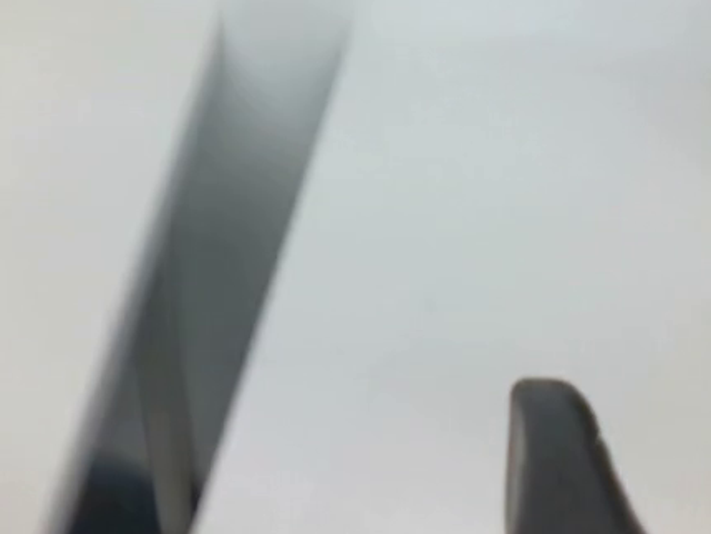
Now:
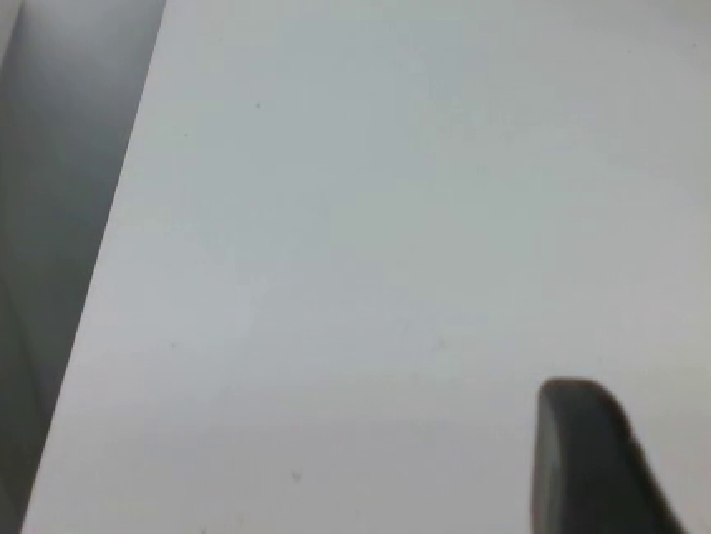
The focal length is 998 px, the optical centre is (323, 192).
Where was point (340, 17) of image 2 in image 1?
[474, 118]
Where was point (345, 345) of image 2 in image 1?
[431, 428]
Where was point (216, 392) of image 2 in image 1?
[337, 447]
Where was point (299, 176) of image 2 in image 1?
[419, 272]
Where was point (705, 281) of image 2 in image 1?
[708, 424]
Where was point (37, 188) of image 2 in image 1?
[205, 175]
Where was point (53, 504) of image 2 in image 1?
[224, 511]
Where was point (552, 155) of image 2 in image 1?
[619, 287]
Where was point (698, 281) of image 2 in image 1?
[703, 423]
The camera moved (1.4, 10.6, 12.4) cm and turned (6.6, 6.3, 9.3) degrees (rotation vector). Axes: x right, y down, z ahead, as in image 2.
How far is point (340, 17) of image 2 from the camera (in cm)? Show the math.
Match in image 1: (474, 118)
Lens distortion: small
Without the rotation = (474, 118) rotated by (-6.6, -6.3, -9.3) degrees = (359, 219)
Parallax in y = 219 − 17 = 202 px
Pixels from centre = 219 − 192 = 27 px
Depth = (focal length × move down − pixels from centre × move ahead) / parallax = (998 × 10.6 − 27 × 12.4) / 202 = (10578.8 − 334.8) / 202 = 10244 / 202 = 50.7 cm
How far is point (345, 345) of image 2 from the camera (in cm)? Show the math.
Match in image 1: (431, 428)
Lens distortion: small
Without the rotation = (431, 428) rotated by (-6.6, -6.3, -9.3) degrees = (370, 538)
Parallax in y = 538 − 345 = 193 px
Pixels from centre = 538 − 192 = 346 px
Depth = (focal length × move down − pixels from centre × move ahead) / parallax = (998 × 10.6 − 346 × 12.4) / 193 = (10578.8 − 4290.4) / 193 = 6288.4 / 193 = 32.6 cm
